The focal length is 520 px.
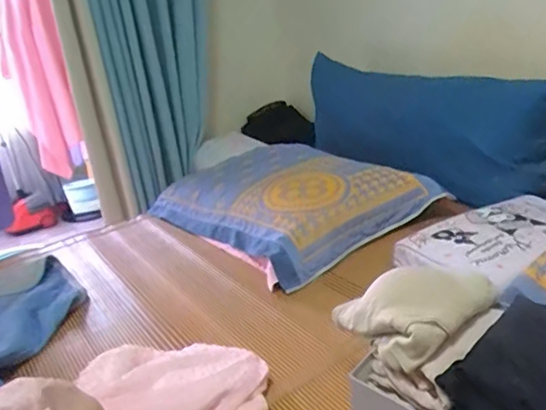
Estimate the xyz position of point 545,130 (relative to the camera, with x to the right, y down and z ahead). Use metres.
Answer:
(0.616, -0.169, 1.160)

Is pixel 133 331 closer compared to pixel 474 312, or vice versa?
pixel 474 312

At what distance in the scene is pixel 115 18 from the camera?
5.553 feet

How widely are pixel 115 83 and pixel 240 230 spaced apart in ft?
3.577

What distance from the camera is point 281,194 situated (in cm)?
115.6

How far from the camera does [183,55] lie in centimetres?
198.6

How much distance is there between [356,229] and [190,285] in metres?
0.371

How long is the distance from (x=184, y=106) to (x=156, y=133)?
0.740ft

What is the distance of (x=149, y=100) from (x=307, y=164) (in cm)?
104.4

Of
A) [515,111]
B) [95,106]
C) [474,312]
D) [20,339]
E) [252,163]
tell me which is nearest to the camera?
[474,312]

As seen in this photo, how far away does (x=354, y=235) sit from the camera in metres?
1.090

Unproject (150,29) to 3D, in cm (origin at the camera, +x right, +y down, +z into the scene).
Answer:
(-43.0, -61.8, 186.4)

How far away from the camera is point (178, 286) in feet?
3.724

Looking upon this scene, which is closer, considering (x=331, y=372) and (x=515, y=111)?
(x=331, y=372)

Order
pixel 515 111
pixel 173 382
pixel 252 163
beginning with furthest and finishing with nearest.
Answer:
pixel 252 163 > pixel 515 111 > pixel 173 382

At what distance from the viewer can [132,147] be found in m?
2.382

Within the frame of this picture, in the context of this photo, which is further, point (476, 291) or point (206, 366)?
point (206, 366)

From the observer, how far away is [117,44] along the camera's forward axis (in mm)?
1797

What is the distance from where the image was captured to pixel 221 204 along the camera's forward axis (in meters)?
1.316

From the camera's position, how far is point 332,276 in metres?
1.037

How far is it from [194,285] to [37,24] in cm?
162.9

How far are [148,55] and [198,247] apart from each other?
96.5 centimetres

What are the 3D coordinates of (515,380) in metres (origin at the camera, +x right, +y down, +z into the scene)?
(0.244, 0.176, 0.517)
